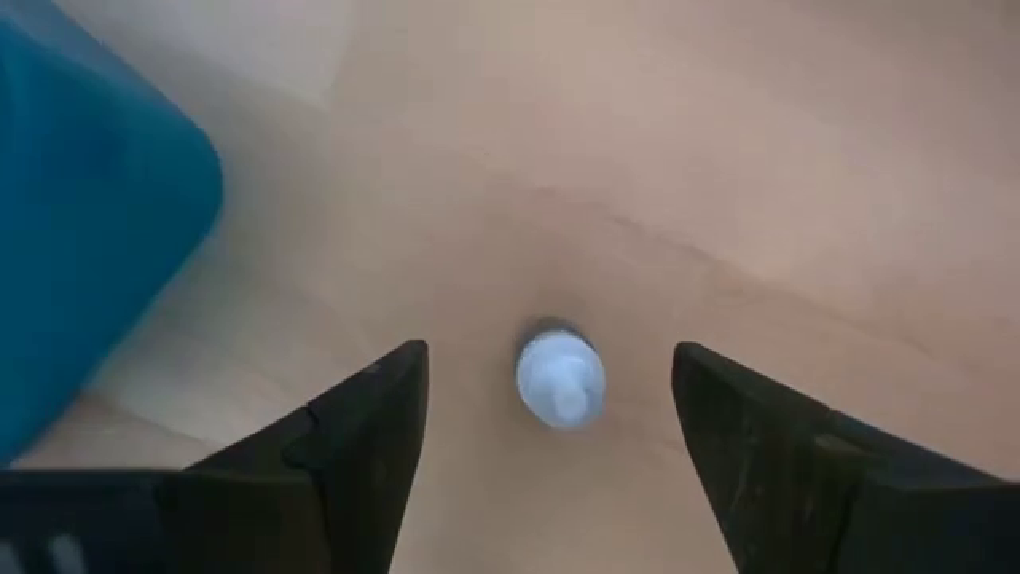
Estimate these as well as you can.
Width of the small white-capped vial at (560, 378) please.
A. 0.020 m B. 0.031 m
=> A. 0.020 m
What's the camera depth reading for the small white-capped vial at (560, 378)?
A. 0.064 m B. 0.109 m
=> B. 0.109 m
